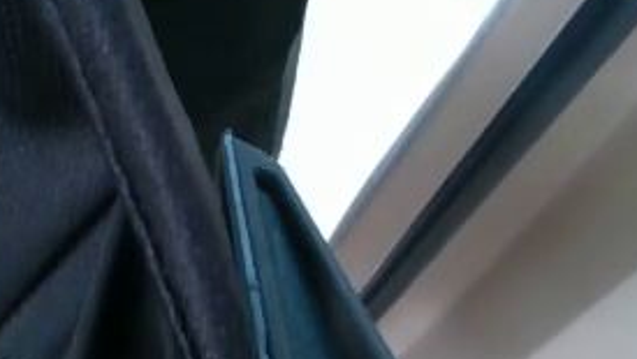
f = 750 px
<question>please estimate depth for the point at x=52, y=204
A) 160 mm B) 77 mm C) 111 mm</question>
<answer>C) 111 mm</answer>
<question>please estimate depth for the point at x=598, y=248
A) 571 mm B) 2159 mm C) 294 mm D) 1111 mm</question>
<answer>A) 571 mm</answer>
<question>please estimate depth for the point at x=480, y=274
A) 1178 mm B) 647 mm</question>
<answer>B) 647 mm</answer>
